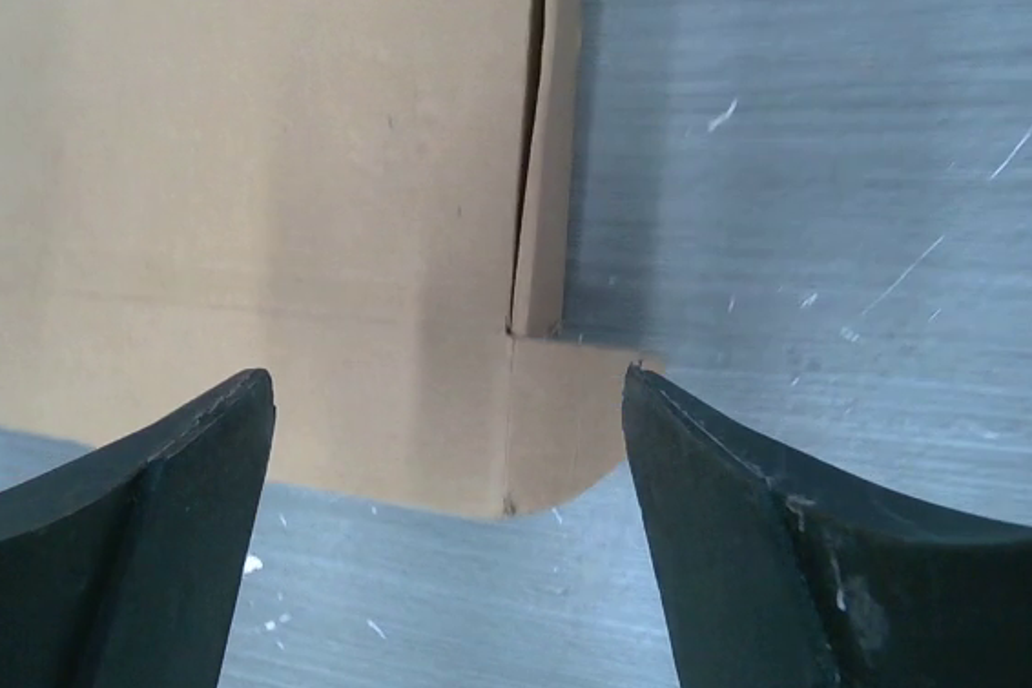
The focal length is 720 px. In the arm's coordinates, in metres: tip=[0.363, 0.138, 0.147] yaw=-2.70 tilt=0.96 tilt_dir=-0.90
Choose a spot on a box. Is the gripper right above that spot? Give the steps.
Box: pixel (256, 86)
Where the gripper would land: (515, 364)
Error right in the image ~ -0.090 m
Error up in the image ~ 0.093 m
Image right, in the arm's axes = (cos(yaw), sin(yaw)) = (cos(-2.70), sin(-2.70)) = (-0.904, -0.427)
Image up, in the arm's axes = (-sin(yaw), cos(yaw)) = (0.427, -0.904)
Move = error right * image right + error up * image up = -0.090 * (-0.904, -0.427) + 0.093 * (0.427, -0.904) = (0.121, -0.046) m
New position = tip + move = (0.363, 0.138) + (0.121, -0.046) = (0.484, 0.092) m
Distance to move = sqrt(0.121**2 + (-0.046)**2) = 0.129 m
Lined up (within 0.02 m)? 0.129 >= 0.02, so no
